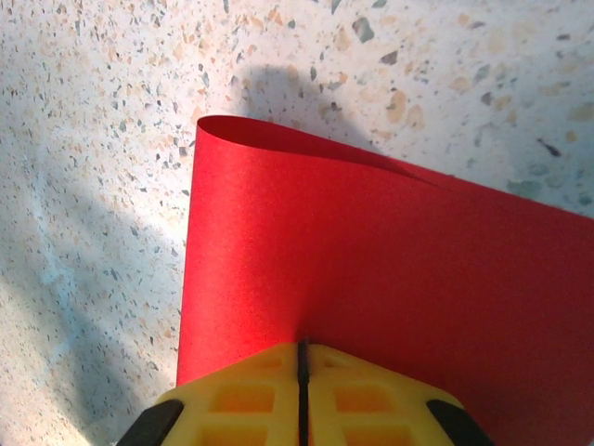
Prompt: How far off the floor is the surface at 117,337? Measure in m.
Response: It's 0.000 m up.

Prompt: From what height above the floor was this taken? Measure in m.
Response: It's 0.069 m up.

